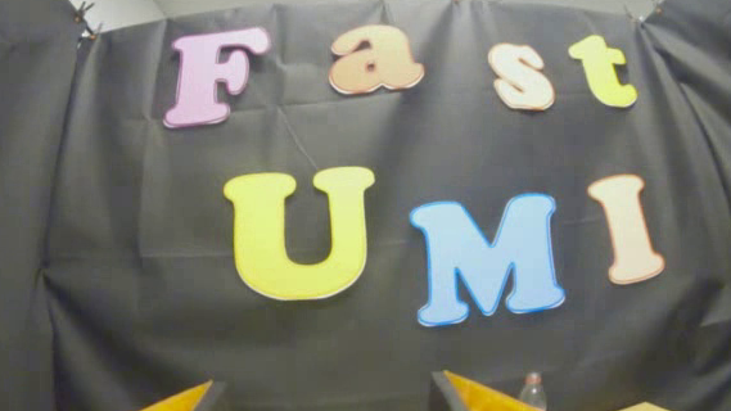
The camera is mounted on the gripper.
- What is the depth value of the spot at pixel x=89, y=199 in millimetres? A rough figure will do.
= 902
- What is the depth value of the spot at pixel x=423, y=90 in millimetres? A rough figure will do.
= 1079
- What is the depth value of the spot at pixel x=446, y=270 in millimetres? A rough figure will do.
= 940
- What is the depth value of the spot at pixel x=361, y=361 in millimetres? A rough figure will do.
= 877
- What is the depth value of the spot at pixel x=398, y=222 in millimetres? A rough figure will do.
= 966
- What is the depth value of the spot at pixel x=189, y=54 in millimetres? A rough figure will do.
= 1067
